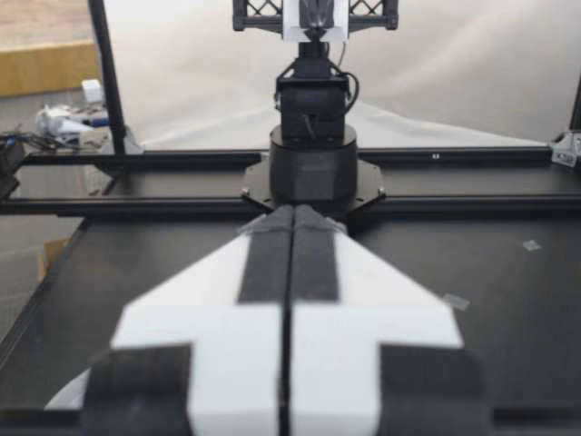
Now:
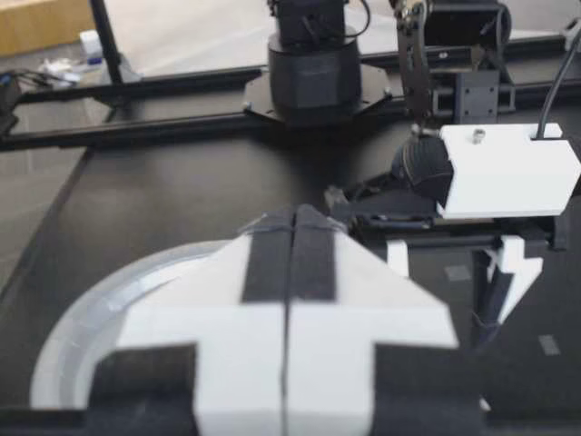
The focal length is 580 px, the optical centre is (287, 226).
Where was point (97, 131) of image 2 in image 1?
[97, 203]
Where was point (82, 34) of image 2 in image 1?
[84, 82]
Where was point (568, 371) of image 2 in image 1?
out of view
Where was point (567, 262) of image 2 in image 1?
[545, 386]
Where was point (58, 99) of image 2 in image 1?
[59, 164]
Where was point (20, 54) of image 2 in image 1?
[20, 96]
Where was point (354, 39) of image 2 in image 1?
[353, 140]
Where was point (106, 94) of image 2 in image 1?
[107, 163]
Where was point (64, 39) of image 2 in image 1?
[66, 85]
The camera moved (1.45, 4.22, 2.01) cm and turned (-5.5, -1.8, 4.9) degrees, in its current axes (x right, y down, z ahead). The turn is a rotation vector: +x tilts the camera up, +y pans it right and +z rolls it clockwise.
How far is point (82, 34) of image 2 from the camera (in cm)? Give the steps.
Match in image 1: (84, 82)
Lens distortion: small
With the camera's turn undone = (84, 82) rotated by (5.5, 1.8, -4.9) degrees = (85, 41)
Parallax in y = 41 − 34 = 7 px, too small to triangulate
Depth by eye ≈ 355.2 cm
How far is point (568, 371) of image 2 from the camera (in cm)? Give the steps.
Match in image 1: out of view, so can't triangulate
Depth by eye ≈ 40.3 cm
